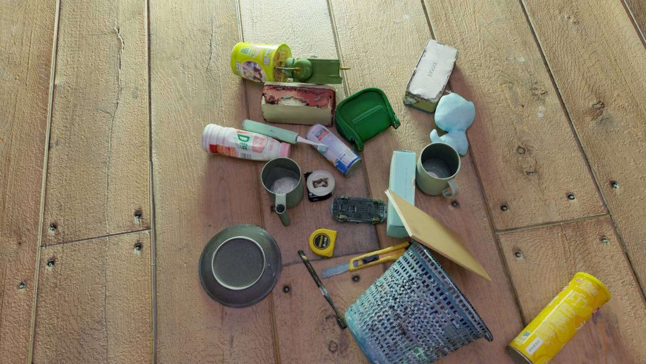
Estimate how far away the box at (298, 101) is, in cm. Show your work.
Edge pixels: (260, 101), (336, 106)
Real span parallel to the image plane: about 17.5 cm
Span in the image = sqrt((336 - 260)^2 + (106 - 101)^2) = 76 px
Focal length: about 460 px
Depth = focal length * real span / span in the image = 460 * 17.5 / 76 = 105.9 cm
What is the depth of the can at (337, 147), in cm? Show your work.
Edge pixels: (310, 127), (356, 170)
Real span parallel to the image plane: about 14.2 cm
Span in the image = sqrt((356 - 310)^2 + (170 - 127)^2) = 63 px
Depth = focal length * real span / span in the image = 460 * 14.2 / 63 = 103.7 cm
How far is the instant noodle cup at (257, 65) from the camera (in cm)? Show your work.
Edge pixels: (231, 55), (291, 56)
Real span parallel to the image plane: about 14.7 cm
Span in the image = sqrt((291 - 231)^2 + (56 - 55)^2) = 60 px
Depth = focal length * real span / span in the image = 460 * 14.7 / 60 = 112.7 cm
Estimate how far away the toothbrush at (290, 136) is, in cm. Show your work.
Edge pixels: (242, 123), (327, 148)
Real span parallel to the image plane: about 20.4 cm
Span in the image = sqrt((327 - 242)^2 + (148 - 123)^2) = 89 px
Depth = focal length * real span / span in the image = 460 * 20.4 / 89 = 105.4 cm
